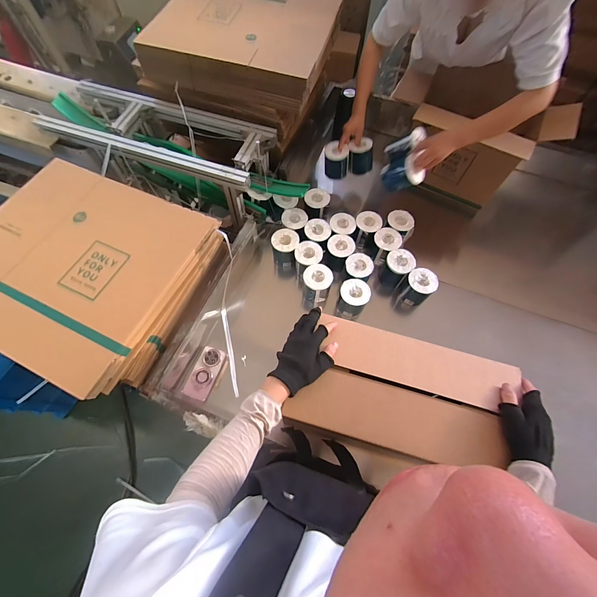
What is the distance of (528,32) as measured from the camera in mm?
763

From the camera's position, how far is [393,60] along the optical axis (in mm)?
2262

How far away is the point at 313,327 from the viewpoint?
538mm

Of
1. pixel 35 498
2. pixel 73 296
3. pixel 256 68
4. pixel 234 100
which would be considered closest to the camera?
pixel 73 296

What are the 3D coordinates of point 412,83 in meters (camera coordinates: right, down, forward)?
(0.448, -0.848, 1.160)

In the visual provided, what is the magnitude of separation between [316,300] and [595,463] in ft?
3.636

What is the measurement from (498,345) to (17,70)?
232.6cm

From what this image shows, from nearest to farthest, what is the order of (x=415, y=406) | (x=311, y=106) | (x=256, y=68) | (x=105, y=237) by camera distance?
(x=415, y=406) < (x=105, y=237) < (x=256, y=68) < (x=311, y=106)

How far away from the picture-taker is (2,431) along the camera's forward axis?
1590 mm

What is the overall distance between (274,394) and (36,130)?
131.2cm

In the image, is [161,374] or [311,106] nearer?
[161,374]

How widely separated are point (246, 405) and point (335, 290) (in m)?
0.735

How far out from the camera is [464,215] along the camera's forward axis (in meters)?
1.432

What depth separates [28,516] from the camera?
1.528 metres

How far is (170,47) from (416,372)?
1241 millimetres

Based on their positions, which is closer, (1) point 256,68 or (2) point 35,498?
(1) point 256,68

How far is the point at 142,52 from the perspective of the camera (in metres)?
1.016

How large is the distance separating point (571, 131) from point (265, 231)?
109.3 cm

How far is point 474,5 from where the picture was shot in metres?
0.813

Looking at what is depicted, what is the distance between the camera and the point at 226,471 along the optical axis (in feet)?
1.336

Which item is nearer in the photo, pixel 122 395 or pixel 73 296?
pixel 73 296

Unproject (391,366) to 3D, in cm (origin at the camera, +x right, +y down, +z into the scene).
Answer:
(16.6, 12.2, 52.6)

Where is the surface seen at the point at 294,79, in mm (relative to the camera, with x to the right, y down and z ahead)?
(-13, -698, 939)
